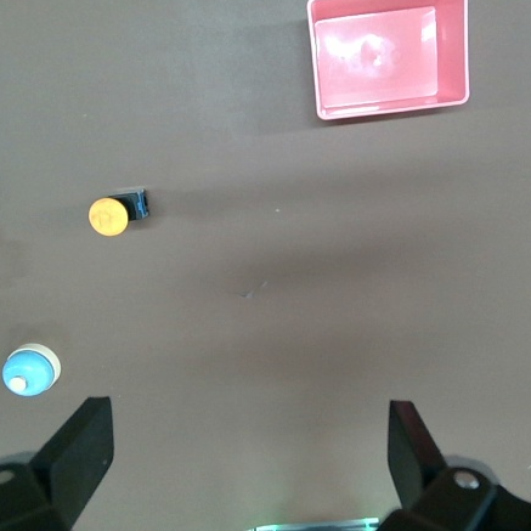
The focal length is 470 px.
In the camera view, is neither 'the gripper is left of the yellow button seen at (x=108, y=218)' nor 'the yellow button seen at (x=108, y=218) is right of the gripper' false?
no
If a perception system reported the yellow button seen at (x=108, y=218)'s side relative to the gripper in the camera view without error, which side would it report, right or left?
left
